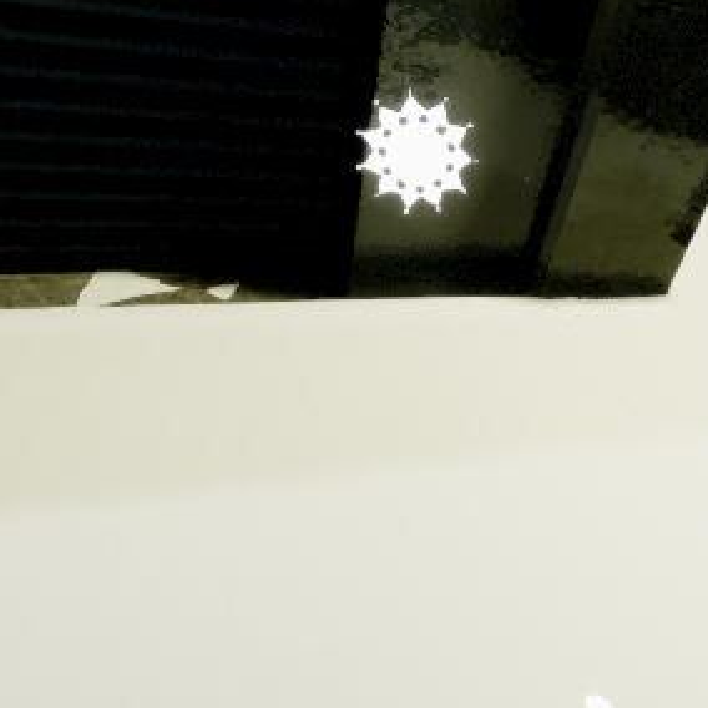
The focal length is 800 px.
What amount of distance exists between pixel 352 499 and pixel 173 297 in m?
1.70

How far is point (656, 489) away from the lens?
340 cm

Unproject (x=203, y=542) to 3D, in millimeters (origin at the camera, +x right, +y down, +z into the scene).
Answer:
(-532, 689, 2878)

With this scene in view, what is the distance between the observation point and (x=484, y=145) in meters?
4.15

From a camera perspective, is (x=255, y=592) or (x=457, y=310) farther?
(x=457, y=310)

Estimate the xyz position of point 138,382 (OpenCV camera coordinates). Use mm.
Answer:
(-885, 151, 3531)

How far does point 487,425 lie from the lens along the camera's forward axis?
3.60m

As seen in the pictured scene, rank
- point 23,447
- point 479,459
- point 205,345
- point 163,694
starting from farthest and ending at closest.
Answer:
point 205,345 → point 479,459 → point 23,447 → point 163,694

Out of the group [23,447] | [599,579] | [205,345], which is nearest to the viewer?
[599,579]

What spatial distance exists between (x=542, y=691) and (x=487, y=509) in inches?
33.2

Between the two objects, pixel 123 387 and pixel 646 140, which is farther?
pixel 646 140

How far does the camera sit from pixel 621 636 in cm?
273

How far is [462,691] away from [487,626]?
0.95ft

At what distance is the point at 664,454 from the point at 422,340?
1323 millimetres

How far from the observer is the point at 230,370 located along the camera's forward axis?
3.68 m

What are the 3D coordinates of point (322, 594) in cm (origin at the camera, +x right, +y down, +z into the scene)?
(-11, 86, 275)

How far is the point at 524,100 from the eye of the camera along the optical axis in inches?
160

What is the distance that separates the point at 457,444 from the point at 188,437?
1.13 m

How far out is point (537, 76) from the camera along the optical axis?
401cm

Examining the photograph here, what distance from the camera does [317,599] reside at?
2.73m

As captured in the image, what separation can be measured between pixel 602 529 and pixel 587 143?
6.43 ft

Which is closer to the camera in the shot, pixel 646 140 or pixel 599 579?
pixel 599 579

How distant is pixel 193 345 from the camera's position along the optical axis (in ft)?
12.5
